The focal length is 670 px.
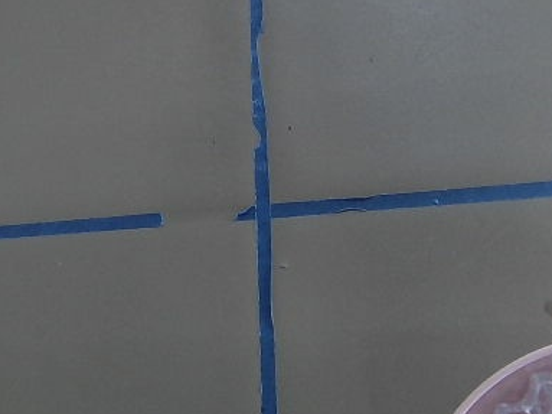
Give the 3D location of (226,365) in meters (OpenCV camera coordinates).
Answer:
(-0.032, 0.102, 0.438)

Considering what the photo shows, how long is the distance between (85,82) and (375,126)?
222 mm

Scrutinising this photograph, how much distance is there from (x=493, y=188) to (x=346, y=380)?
15.2 cm

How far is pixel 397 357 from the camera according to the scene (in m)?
0.420

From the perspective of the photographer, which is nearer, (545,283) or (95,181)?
(545,283)

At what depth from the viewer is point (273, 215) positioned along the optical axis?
1.484 feet

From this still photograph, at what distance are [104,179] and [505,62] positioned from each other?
29.0 cm

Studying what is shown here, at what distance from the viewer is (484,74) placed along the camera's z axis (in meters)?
0.445

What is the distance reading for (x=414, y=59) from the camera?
0.456 metres

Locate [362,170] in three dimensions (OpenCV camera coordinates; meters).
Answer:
(0.058, -0.024, 0.447)

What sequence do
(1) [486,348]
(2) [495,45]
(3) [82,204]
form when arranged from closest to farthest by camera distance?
(1) [486,348]
(2) [495,45]
(3) [82,204]

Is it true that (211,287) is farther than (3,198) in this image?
No

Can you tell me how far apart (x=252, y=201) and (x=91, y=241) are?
120 millimetres

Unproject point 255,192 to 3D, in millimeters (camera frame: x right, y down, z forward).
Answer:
(-14, -10, 458)

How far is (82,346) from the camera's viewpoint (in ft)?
1.502

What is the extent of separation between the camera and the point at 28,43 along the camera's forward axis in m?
0.515

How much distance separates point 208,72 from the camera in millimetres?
482

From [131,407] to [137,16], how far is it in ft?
0.932

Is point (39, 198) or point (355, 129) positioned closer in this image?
point (355, 129)

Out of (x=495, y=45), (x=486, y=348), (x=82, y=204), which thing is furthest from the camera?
(x=82, y=204)

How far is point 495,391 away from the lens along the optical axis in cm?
33.1

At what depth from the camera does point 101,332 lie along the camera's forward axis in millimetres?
457

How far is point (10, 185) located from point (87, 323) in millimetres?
122
